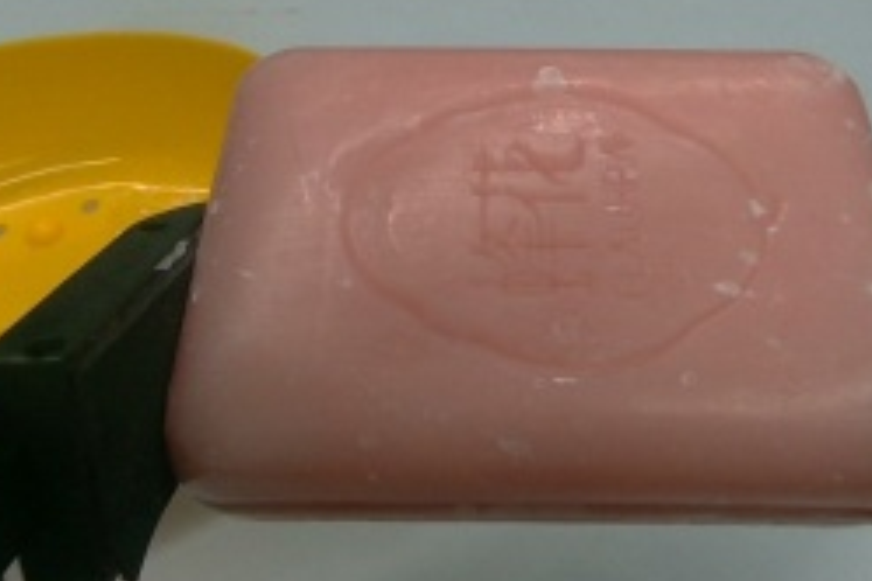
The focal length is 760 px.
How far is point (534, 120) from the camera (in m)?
0.076
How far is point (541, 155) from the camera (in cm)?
7.4
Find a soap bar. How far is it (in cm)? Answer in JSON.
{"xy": [555, 309], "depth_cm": 6.7}
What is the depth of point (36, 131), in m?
0.177
